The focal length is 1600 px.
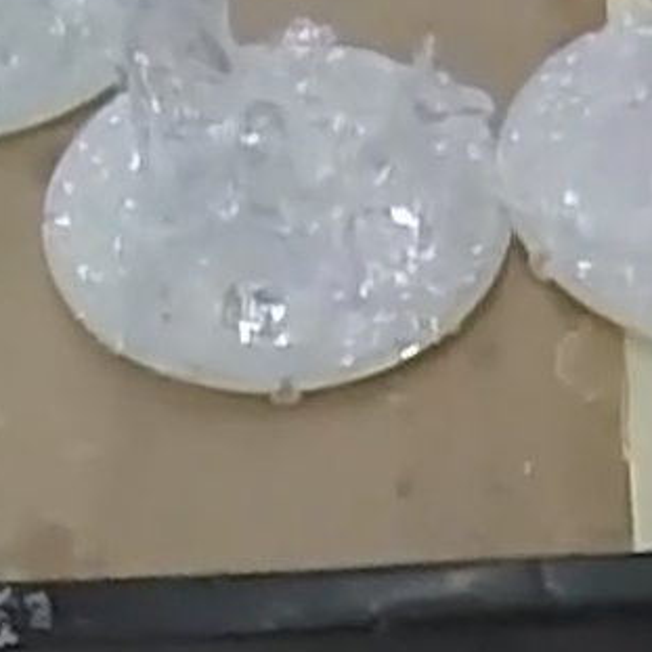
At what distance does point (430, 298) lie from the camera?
427 millimetres

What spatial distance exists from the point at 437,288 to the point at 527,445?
51mm

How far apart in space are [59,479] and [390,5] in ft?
0.72

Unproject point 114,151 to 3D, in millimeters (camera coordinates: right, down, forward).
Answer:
(-61, -50, 461)

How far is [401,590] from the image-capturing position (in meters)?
0.28

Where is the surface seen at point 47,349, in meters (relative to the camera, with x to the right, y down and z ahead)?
(-0.076, 0.006, 0.431)

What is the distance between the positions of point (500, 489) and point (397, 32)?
211 millimetres

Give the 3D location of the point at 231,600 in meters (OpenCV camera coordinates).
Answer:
(-0.017, 0.049, 0.284)

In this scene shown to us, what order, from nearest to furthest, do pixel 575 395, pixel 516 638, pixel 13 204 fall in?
pixel 516 638
pixel 575 395
pixel 13 204

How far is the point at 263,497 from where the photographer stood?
407 millimetres

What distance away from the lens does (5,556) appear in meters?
0.40

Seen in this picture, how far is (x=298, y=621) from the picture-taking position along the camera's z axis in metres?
0.28

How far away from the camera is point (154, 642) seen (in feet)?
0.93

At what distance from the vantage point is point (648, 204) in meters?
0.43

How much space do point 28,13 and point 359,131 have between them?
0.11 metres

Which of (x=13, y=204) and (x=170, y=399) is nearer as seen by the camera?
(x=170, y=399)

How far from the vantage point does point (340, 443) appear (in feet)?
1.36

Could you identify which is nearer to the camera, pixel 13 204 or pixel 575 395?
pixel 575 395

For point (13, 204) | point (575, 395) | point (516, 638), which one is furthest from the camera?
point (13, 204)

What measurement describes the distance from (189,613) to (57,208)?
201 millimetres

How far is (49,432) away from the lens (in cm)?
41.8

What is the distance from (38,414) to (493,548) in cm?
12.4

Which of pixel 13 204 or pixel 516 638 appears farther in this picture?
pixel 13 204
